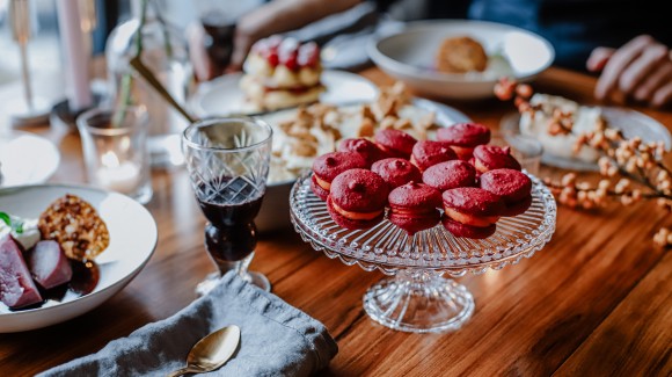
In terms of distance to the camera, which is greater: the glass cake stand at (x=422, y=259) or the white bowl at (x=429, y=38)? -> The white bowl.
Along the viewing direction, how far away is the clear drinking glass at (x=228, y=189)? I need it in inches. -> 36.1 inches.
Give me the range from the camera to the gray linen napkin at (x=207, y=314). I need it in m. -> 0.875 metres.
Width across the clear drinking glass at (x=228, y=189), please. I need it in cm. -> 6.1 centimetres.
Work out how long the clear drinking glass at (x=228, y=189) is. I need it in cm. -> 13.5 centimetres.
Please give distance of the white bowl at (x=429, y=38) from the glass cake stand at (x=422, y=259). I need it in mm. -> 795 millimetres.
